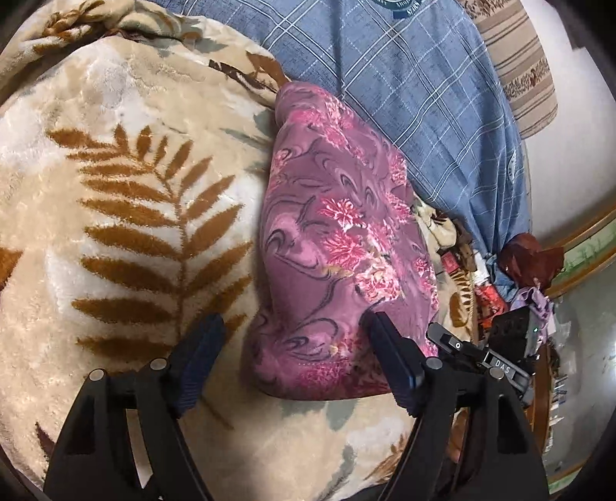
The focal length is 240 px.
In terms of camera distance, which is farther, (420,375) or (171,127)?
(171,127)

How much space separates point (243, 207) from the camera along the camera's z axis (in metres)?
0.15

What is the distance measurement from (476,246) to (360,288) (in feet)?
2.45

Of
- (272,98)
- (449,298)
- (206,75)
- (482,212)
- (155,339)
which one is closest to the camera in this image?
(155,339)

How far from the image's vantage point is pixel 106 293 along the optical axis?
0.265 ft

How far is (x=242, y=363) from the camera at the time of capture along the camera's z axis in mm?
114

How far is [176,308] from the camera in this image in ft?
0.34

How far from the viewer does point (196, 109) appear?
154 millimetres

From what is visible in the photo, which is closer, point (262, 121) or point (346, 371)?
point (346, 371)

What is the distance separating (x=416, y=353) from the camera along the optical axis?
7.7 cm

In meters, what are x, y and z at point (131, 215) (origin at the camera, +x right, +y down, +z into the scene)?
(-0.085, -0.019, 0.100)

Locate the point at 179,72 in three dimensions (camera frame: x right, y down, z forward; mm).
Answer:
(-103, -157, 144)

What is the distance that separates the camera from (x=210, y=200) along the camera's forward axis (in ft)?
0.44

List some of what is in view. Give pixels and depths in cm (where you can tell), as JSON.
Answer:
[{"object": "beige leaf-patterned blanket", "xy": [127, 216], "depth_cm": 9.8}, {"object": "purple floral garment", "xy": [339, 247], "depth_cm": 11.9}, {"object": "blue plaid pillow", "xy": [424, 85], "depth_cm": 30.6}, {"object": "striped pillow", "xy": [516, 66]}]

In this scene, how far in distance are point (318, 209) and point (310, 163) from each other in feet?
0.13

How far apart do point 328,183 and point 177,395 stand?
13.0 centimetres

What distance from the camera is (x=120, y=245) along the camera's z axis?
0.09 meters

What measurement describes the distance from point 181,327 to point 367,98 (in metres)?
0.40
